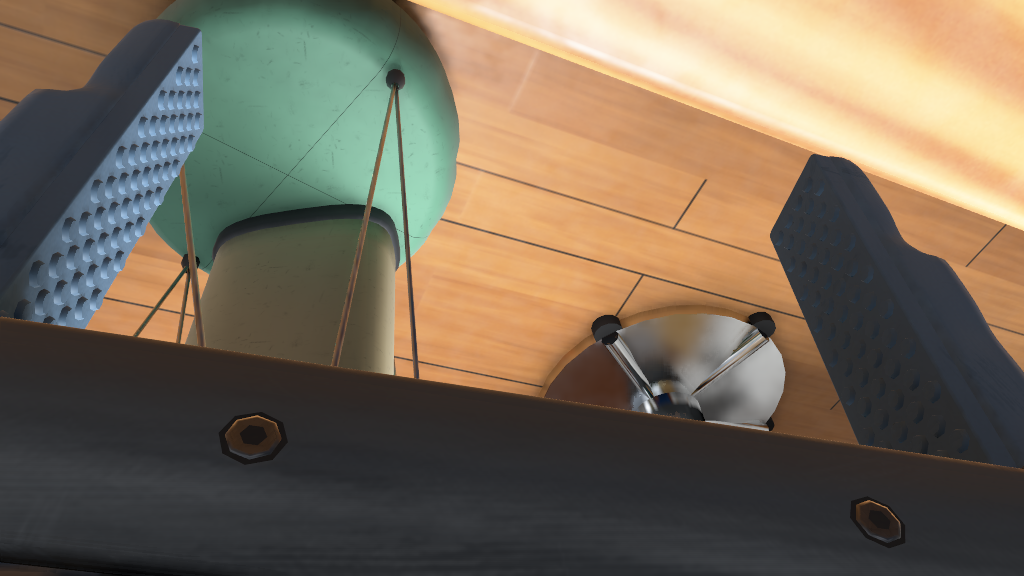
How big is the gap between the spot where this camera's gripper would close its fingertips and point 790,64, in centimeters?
33.3

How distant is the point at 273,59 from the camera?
1.130m

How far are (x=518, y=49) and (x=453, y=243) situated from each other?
16.88 inches

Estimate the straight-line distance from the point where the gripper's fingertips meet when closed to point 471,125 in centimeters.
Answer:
136.2

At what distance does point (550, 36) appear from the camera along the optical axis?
0.403 metres

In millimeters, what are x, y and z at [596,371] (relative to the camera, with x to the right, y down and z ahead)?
(199, 197, 1898)

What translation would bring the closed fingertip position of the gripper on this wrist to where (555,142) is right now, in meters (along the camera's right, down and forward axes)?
(0.083, -0.249, 1.382)

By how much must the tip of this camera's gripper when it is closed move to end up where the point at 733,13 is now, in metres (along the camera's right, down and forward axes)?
(0.112, -0.112, 0.259)

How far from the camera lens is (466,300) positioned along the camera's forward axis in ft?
5.757

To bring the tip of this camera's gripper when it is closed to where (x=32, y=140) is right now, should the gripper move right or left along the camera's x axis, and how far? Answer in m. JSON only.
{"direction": "left", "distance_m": 0.060}

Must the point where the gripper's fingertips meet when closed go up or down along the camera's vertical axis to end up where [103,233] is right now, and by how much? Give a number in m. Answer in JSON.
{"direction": "down", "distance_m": 0.020}

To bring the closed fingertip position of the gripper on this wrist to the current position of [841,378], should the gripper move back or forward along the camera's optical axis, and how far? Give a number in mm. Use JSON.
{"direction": "back", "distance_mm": 21}

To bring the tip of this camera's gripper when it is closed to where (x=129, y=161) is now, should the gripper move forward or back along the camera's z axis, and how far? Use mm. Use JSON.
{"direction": "back", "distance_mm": 39}

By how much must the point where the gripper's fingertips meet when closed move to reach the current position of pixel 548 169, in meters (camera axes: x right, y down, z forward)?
(0.071, -0.203, 1.419)

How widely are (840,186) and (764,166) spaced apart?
1581mm

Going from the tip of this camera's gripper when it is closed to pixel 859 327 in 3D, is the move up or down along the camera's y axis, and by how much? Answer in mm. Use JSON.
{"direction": "down", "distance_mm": 34}

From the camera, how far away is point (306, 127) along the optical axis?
119.2 centimetres

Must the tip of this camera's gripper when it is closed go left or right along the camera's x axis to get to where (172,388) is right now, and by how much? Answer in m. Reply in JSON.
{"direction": "left", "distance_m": 0.026}

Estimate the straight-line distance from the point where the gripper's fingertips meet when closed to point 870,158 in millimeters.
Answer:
398

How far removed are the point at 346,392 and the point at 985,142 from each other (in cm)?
52.5
